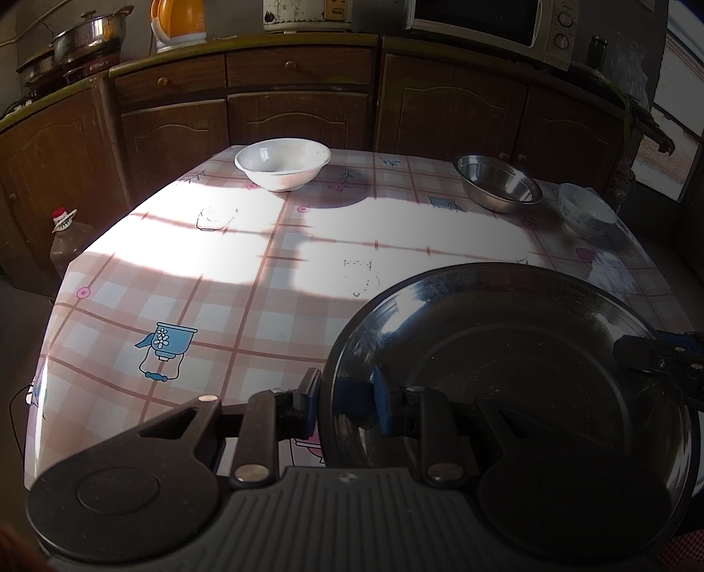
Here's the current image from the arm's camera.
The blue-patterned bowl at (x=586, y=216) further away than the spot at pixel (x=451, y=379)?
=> Yes.
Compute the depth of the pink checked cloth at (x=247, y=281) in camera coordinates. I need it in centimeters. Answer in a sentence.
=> It's about 35.7 cm away.
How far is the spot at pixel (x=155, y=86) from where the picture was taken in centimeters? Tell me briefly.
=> Somewhere near 64.8 cm.
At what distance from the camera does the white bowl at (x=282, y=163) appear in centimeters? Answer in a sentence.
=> The depth is 53.0 cm.
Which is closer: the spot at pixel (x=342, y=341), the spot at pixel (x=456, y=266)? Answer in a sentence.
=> The spot at pixel (x=342, y=341) is the nearer one.
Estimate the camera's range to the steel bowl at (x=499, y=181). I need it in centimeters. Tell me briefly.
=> Maybe 54.7 cm.
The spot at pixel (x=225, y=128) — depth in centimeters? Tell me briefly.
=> Around 76.0 cm.
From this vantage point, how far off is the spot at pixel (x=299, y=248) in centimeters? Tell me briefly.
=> Approximately 40.3 cm.
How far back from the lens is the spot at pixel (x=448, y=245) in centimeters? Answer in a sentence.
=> I'd estimate 42.9 cm.
